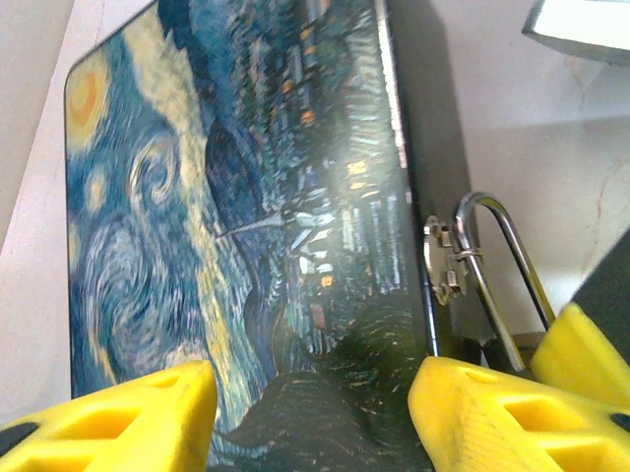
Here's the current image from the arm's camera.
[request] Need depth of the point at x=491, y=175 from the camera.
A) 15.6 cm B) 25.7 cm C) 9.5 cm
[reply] A
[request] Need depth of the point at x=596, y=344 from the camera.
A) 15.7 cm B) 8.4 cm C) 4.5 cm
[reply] B
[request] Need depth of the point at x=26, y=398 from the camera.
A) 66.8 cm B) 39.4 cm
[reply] B
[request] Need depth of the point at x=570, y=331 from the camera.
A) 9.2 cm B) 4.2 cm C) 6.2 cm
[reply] A
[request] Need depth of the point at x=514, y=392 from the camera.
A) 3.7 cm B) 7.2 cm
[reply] B
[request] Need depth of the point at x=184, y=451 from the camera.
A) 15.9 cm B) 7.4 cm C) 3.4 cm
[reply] B
